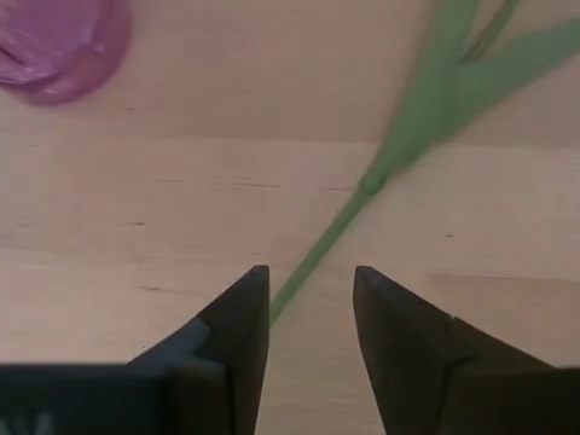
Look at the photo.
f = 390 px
Report the depth value at the point at (76, 152).
=> 15.9 centimeters
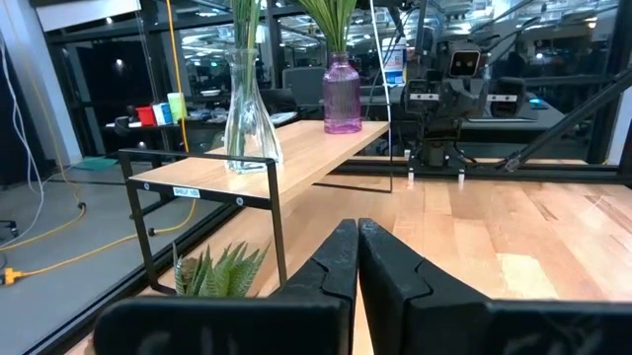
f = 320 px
Report the depth value at the point at (543, 230).
=> 48.1 centimeters
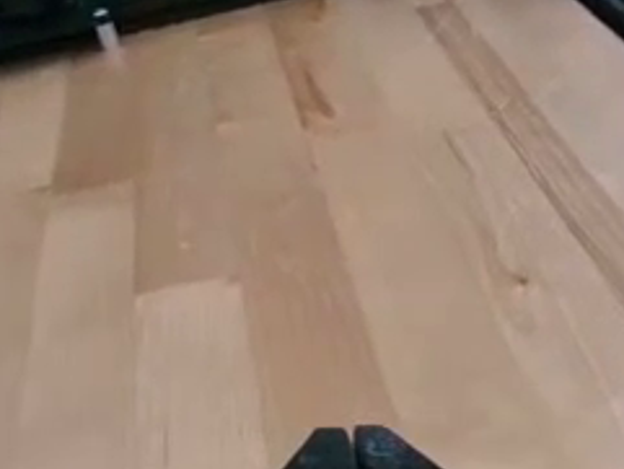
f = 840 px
Report the depth value at the point at (223, 304).
=> 35.6 centimeters
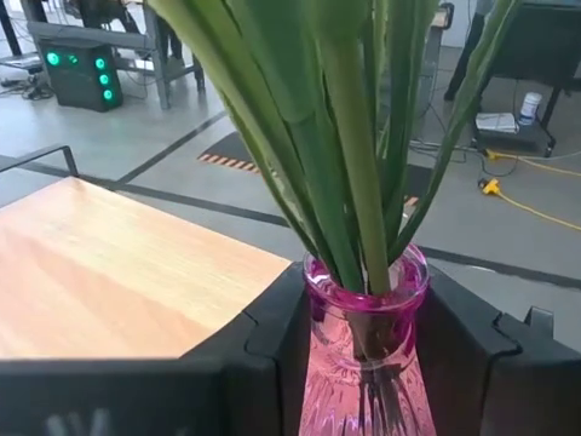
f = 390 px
Report the depth value at the point at (315, 259).
=> 9.0 centimeters
